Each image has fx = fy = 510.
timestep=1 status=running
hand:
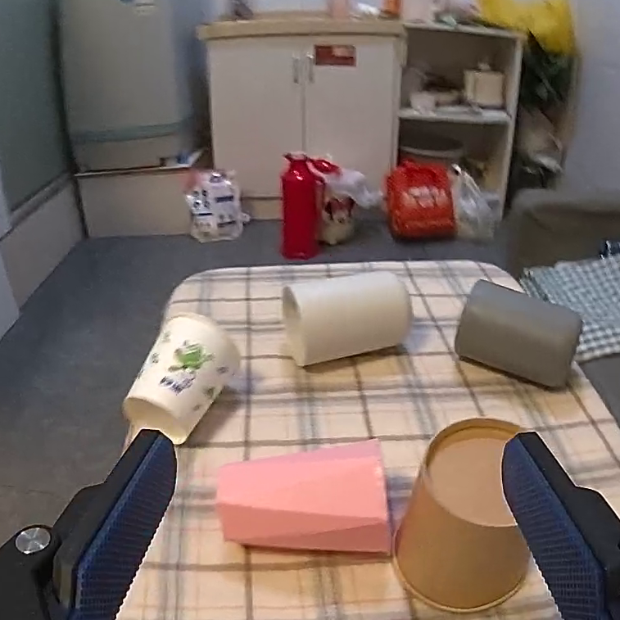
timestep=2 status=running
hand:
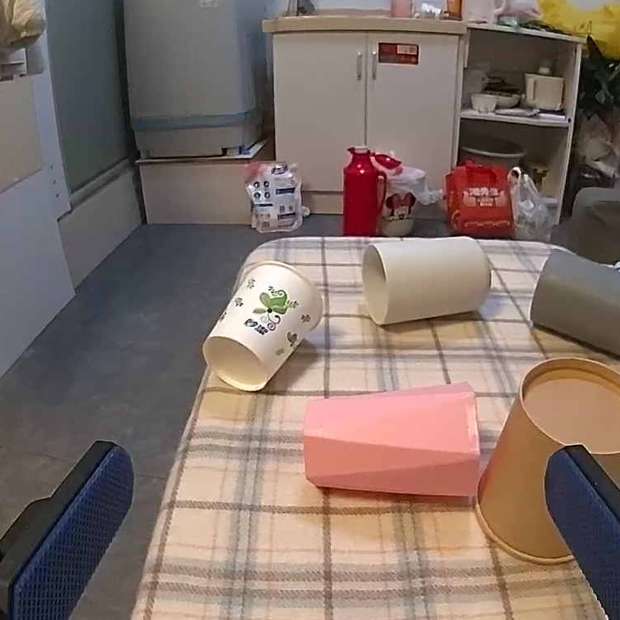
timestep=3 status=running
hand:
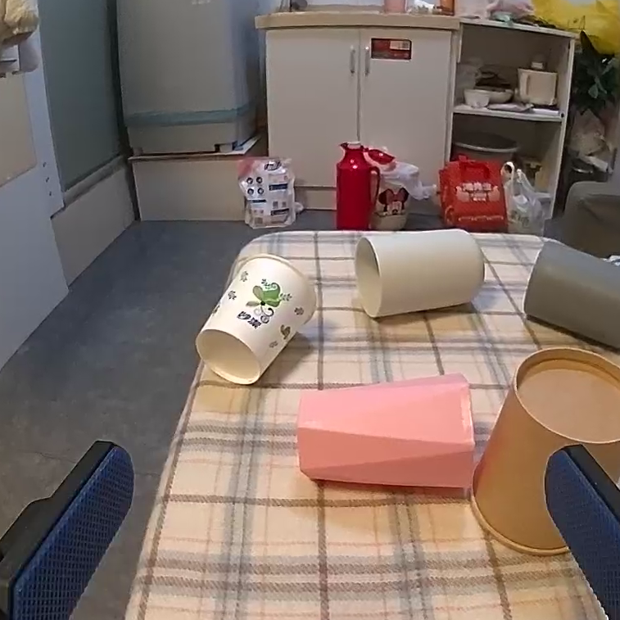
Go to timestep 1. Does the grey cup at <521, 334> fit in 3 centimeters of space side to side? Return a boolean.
false
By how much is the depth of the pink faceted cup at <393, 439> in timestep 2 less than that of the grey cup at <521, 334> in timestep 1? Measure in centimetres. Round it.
14 centimeters
